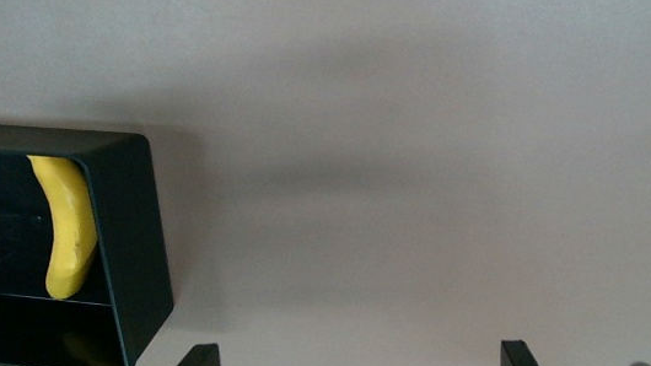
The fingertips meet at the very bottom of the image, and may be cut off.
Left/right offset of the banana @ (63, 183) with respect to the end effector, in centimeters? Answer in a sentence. The side offset from the fingertips to the banana @ (63, 183) works out to 31.5 cm left.
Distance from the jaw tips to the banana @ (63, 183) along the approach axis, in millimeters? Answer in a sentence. The banana @ (63, 183) lies ahead of the gripper tips, along the gripper axis, by 314 mm.
